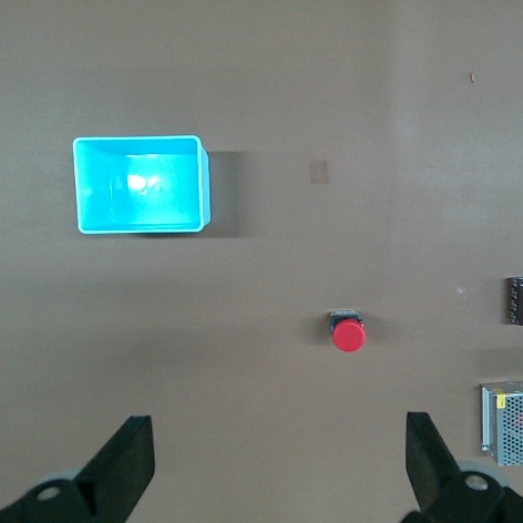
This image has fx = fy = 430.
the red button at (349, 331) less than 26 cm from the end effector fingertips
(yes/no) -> no
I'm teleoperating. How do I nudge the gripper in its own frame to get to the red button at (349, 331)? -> right by 5.7 cm, down by 5.0 cm, forward by 33.7 cm
